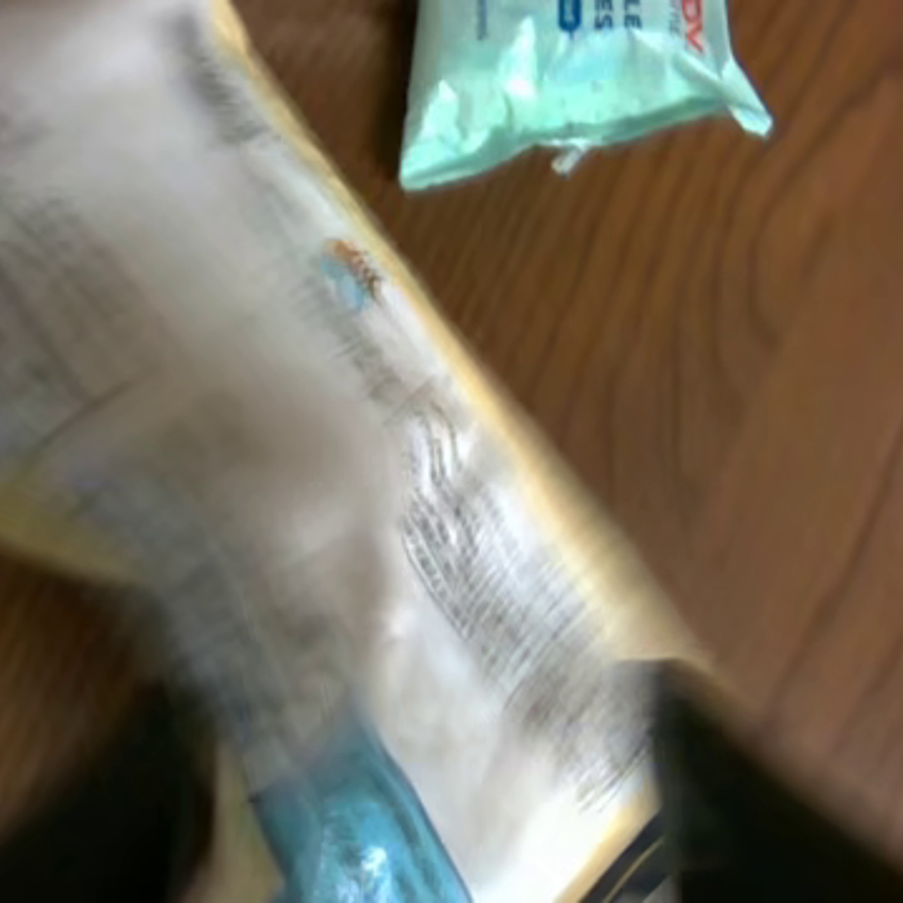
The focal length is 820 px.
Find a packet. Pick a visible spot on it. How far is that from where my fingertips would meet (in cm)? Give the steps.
Where the fingertips would meet: at (392, 747), depth ≈ 9.5 cm
Packet: at (555, 73), depth ≈ 17.5 cm
Forward = object depth - fingertip depth = 17.5 - 9.5 = 8.0 cm
Right of the fingertips ≈ 3.5 cm
Down from the fingertips ≈ -11.6 cm
Straight-line distance = sqrt(forward^2 + right^2 + down^2) = sqrt(8.0^2 + 3.5^2 + (-11.6)^2) = 14.5 cm
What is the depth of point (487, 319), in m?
0.19
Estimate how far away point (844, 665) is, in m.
0.21
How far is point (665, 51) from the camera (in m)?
0.17
